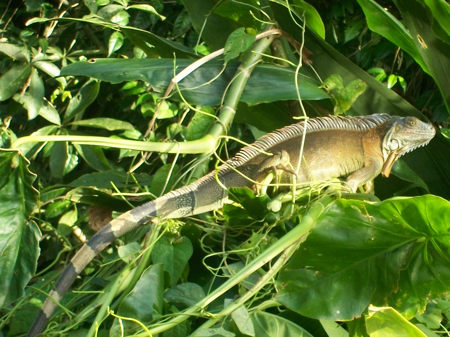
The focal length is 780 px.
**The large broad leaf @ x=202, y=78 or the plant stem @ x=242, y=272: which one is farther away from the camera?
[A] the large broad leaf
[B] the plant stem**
[A] the large broad leaf

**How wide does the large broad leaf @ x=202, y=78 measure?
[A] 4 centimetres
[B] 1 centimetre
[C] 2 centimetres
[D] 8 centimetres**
[D] 8 centimetres

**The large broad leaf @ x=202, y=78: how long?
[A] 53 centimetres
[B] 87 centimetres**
[A] 53 centimetres

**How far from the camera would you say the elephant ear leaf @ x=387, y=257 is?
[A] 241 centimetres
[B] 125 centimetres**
[B] 125 centimetres

